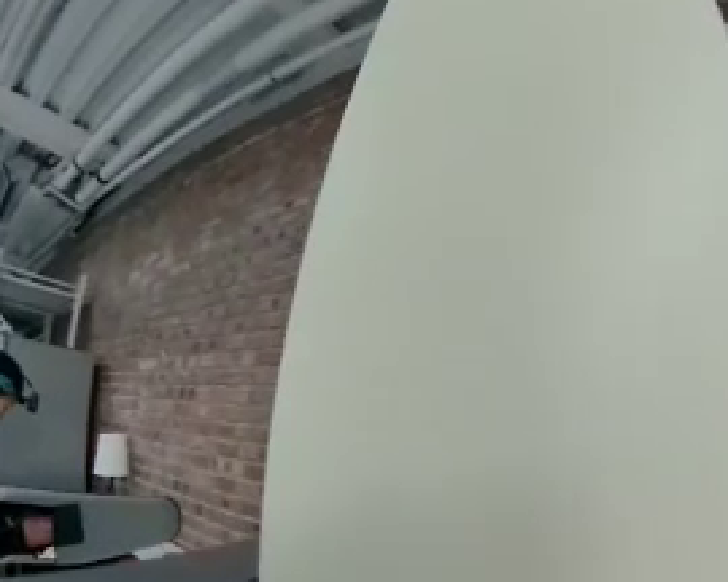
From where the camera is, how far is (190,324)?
1750 millimetres

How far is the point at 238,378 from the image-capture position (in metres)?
1.446

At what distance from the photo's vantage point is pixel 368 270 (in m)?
0.070

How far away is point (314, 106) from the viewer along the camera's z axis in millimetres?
1696

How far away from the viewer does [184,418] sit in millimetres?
1614

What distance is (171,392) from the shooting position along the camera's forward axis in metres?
1.728

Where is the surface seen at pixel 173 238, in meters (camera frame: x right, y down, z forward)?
(-0.939, -0.252, 2.092)

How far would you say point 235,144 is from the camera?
6.592 feet

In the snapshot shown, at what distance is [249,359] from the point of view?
143.3 centimetres

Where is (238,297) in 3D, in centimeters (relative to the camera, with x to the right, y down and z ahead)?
(-45.8, 2.3, 157.4)

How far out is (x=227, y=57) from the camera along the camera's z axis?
1659mm

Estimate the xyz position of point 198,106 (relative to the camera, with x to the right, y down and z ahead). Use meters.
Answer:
(-0.810, -0.836, 1.919)
